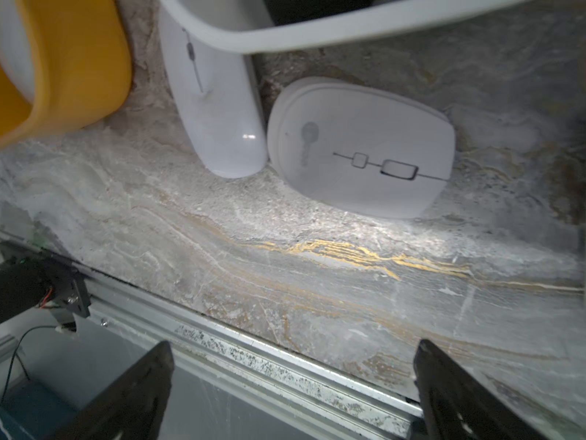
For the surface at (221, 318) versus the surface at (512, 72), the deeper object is the surface at (221, 318).
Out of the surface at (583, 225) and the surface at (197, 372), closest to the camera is the surface at (583, 225).
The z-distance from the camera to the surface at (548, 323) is 0.135 meters.
